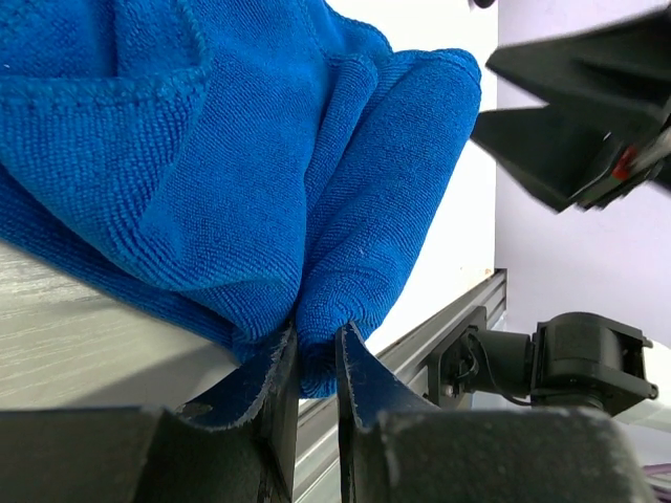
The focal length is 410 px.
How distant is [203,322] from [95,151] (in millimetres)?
72

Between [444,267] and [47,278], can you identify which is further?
[444,267]

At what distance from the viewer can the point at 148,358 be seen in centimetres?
12.1

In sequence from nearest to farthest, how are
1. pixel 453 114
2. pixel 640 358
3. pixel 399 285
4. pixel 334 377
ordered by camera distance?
1. pixel 334 377
2. pixel 399 285
3. pixel 453 114
4. pixel 640 358

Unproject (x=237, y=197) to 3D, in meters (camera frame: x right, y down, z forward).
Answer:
(-0.030, -0.017, 0.118)

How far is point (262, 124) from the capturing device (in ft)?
0.44

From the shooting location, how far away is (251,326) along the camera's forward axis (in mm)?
131

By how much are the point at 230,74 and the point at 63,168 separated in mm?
63

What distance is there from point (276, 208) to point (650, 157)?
18.0 centimetres

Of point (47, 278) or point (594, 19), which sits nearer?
point (47, 278)

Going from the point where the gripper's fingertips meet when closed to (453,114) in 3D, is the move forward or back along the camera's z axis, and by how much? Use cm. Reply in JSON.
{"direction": "forward", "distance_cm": 3.9}

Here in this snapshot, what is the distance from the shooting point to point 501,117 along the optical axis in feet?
0.82

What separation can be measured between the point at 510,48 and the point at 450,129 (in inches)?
2.32

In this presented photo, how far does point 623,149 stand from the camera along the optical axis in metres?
0.20

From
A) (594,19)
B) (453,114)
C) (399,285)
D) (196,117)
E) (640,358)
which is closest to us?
(196,117)

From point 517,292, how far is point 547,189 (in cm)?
47.8

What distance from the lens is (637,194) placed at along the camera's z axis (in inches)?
22.88

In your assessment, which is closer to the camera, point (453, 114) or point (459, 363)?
point (453, 114)

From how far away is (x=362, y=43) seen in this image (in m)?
0.20

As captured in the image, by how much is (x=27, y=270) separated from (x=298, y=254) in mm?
72

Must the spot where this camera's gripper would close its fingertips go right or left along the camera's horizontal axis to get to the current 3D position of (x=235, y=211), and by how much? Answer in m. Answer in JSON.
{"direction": "left", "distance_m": 0.022}

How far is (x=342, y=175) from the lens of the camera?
0.18 meters

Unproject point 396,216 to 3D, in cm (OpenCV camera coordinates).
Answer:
(2.2, -1.6, 16.7)

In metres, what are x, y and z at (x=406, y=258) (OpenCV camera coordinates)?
(0.026, 0.001, 0.166)

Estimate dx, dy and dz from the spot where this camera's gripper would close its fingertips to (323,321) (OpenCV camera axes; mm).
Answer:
(2, -2, -10)

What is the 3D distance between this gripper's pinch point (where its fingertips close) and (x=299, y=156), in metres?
0.06

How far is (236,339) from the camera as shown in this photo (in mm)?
143
